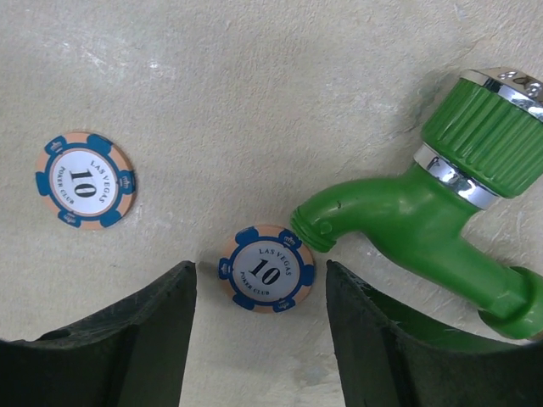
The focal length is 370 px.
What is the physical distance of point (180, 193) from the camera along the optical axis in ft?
0.488

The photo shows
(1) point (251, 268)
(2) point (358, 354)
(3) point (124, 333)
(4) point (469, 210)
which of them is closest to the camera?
(3) point (124, 333)

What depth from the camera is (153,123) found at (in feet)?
0.464

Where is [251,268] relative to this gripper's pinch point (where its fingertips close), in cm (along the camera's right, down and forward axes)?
(-0.4, -0.1, 0.6)

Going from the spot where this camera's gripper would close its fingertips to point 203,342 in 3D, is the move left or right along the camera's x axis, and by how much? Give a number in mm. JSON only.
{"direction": "left", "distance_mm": 27}

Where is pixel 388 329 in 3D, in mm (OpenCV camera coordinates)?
(25, 27, 78)

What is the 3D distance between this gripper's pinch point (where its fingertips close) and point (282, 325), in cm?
3.2

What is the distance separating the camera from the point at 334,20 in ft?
0.427

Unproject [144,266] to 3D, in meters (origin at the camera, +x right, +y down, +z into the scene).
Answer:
(-0.055, 0.027, 0.158)

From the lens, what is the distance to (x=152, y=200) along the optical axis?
150 millimetres

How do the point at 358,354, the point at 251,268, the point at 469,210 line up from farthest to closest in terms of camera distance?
the point at 251,268 > the point at 469,210 > the point at 358,354

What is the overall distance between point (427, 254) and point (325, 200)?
0.132 ft

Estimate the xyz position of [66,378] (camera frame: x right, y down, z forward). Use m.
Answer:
(-0.029, 0.025, 0.051)

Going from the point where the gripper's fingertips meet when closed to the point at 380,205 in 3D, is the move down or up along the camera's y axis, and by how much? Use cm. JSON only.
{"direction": "up", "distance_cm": 2.7}

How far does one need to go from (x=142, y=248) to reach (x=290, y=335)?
0.076 meters

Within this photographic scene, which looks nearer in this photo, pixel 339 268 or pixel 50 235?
pixel 339 268

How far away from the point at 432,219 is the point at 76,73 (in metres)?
0.138

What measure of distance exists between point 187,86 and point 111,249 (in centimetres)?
7.6

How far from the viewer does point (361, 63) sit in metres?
0.134

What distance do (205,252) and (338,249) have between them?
0.056 meters

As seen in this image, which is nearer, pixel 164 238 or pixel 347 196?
pixel 347 196

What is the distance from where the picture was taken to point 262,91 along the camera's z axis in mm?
137

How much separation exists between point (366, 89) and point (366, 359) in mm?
93

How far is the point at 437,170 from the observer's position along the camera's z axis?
0.387 feet

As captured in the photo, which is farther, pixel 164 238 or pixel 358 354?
pixel 164 238

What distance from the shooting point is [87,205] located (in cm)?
14.8

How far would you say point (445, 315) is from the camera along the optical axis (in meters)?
0.160
